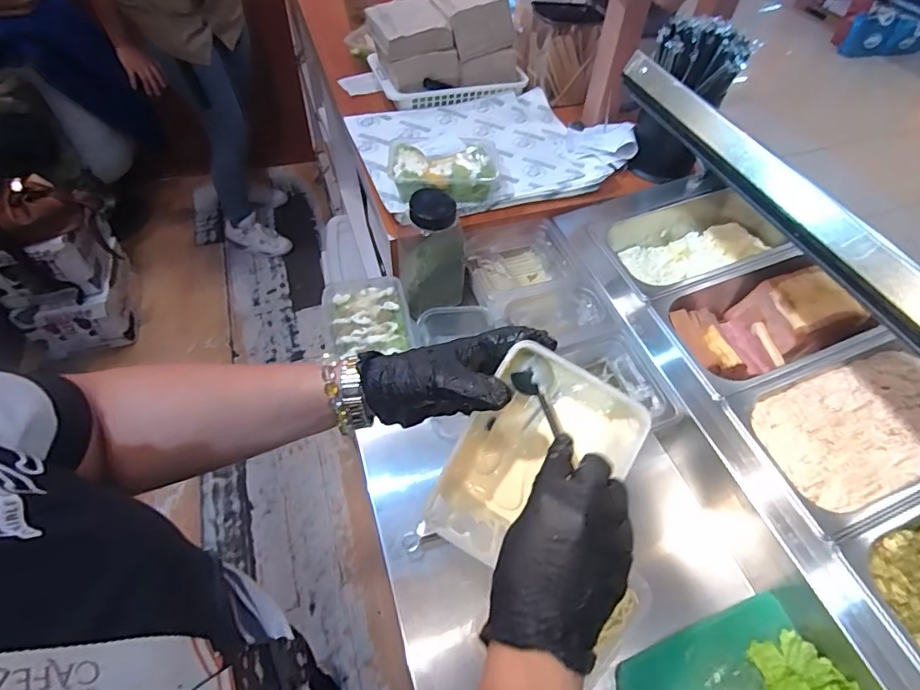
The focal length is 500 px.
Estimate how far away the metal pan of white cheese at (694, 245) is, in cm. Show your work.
Endpoints: (621, 265), (764, 217)
Actual span ≈ 25.1 cm
Apparent span = √((764 - 621)² + (265 - 217)²) = 151 px
Distance = focal length · actual span / apparent span = 500 · 25.1 / 151 = 83.1 cm
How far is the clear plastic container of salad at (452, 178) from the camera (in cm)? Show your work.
Endpoints: (388, 175), (500, 176)
Actual span ≈ 18.2 cm
Apparent span = √((500 - 388)² + (176 - 175)²) = 112 px
Distance = focal length · actual span / apparent span = 500 · 18.2 / 112 = 81.2 cm
